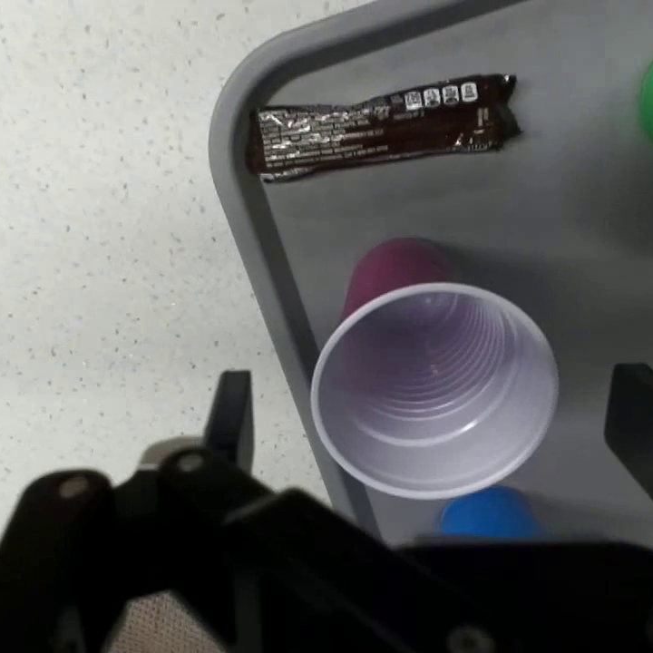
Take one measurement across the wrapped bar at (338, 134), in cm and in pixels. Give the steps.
Physical size ≈ 12.4 cm
Endpoints: (246, 148), (509, 109)
Size in the image = √((509 - 246)² + (148 - 109)²) = 266 px
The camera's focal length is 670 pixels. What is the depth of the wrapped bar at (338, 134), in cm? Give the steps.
Distance from the camera = focal length · physical size / size in the image = 670 · 12.4 / 266 = 31.2 cm
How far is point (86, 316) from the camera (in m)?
0.370
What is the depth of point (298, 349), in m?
0.368
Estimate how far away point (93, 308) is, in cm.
36.7
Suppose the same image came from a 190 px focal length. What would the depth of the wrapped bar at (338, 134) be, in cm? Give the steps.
Distance from the camera = focal length · physical size / size in the image = 190 · 12.4 / 266 = 8.9 cm
